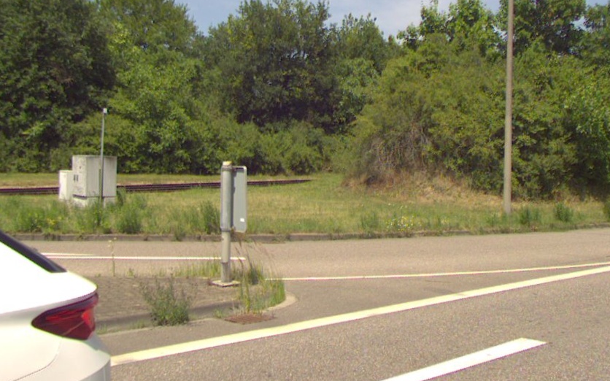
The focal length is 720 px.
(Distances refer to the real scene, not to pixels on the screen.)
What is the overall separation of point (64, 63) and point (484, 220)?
3056 centimetres

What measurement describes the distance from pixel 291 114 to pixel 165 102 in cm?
1416

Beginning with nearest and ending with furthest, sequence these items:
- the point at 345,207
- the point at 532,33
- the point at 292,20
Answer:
the point at 345,207
the point at 532,33
the point at 292,20

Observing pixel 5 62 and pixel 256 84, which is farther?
pixel 256 84

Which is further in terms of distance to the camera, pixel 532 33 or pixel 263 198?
pixel 532 33

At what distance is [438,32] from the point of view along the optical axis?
1250 inches

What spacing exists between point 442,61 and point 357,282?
22579 millimetres

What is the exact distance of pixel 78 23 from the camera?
44055 mm

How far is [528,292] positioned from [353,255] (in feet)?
13.6

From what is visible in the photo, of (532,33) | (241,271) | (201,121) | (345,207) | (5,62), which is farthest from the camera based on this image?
(201,121)

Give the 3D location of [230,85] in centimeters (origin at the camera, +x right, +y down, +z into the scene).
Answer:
(-573, -766, 5483)

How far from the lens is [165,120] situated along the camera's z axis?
42.8 m

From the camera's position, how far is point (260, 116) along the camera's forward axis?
54.9 metres

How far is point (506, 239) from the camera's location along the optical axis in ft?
52.7

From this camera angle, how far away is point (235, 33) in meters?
56.6

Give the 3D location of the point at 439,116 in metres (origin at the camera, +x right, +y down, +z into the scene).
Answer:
(4.93, -2.62, 26.78)

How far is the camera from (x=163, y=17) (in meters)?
54.9

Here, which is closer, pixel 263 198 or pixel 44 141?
pixel 263 198

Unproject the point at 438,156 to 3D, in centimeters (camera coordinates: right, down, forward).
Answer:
(511, -127, 2801)

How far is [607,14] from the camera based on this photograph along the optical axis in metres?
32.9

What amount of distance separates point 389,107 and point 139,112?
1913 cm

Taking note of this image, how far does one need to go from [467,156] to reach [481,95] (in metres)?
2.27

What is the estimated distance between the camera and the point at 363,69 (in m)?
57.3
